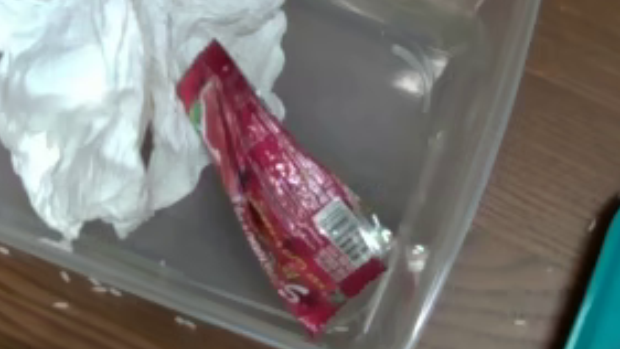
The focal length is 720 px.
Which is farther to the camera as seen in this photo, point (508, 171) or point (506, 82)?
point (508, 171)

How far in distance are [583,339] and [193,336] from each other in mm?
193

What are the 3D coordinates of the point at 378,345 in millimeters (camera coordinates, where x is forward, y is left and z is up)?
(338, -33, -82)

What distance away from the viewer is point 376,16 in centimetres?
39.0

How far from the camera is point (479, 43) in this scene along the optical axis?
373 millimetres

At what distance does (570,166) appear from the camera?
37.4 cm

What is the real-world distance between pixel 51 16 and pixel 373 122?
0.567 feet

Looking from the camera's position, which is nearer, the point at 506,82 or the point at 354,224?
the point at 506,82

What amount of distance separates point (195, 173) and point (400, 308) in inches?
4.68

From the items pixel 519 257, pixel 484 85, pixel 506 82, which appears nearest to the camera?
pixel 506 82

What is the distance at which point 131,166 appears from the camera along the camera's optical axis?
0.344 meters

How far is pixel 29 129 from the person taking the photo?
1.158 feet

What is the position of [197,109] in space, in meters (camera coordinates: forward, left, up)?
(0.345, 0.053, 0.030)

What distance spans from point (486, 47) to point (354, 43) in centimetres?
8.0

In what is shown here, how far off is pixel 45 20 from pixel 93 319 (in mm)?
153

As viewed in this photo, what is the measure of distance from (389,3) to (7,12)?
0.198m

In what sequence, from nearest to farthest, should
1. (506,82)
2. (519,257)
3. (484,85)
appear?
(506,82) < (484,85) < (519,257)

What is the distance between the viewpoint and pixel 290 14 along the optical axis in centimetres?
39.2

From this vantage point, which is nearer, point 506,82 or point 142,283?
point 506,82

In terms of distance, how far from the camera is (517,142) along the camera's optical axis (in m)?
0.377

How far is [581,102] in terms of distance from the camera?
0.383 metres

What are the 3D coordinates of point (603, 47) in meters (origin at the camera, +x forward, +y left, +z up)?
(0.391, -0.159, 0.068)

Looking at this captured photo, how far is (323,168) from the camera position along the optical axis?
1.139ft
